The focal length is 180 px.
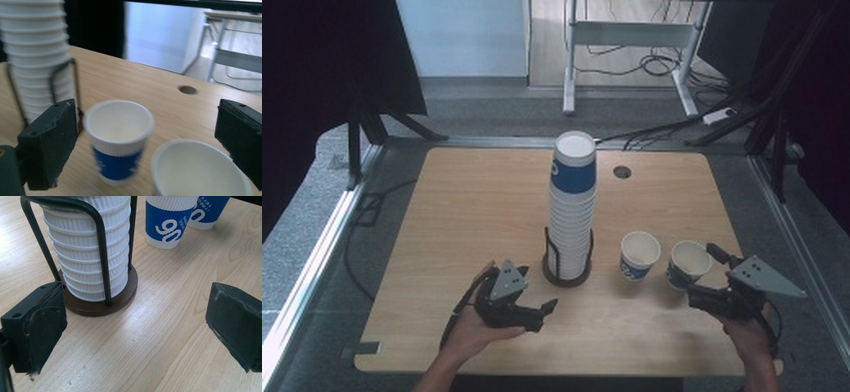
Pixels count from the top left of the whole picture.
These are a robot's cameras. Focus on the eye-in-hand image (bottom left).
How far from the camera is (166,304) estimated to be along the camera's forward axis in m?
0.23

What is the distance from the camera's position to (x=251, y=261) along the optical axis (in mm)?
295

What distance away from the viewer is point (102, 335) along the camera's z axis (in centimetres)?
19.6

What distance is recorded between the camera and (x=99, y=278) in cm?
18.1

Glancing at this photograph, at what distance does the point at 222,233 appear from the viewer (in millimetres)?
342

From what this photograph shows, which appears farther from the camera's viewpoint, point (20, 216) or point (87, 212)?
point (20, 216)

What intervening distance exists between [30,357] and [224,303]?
0.298 feet

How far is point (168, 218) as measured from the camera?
24.9 cm

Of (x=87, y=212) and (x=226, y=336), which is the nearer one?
(x=226, y=336)

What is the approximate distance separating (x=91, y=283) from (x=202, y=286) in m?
0.16

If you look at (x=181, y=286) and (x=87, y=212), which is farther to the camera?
(x=181, y=286)

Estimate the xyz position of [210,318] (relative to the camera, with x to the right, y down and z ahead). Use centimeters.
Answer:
(4.5, 1.4, 10.1)

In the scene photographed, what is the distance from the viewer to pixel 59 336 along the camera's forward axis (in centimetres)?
9.2

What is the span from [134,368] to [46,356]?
0.378 feet

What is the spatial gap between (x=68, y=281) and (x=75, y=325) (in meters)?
0.05

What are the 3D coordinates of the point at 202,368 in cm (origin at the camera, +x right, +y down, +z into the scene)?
(7.1, 7.5, 18.0)

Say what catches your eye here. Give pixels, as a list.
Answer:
- wire cup holder (108, 297)

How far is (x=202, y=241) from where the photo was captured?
1.051 ft
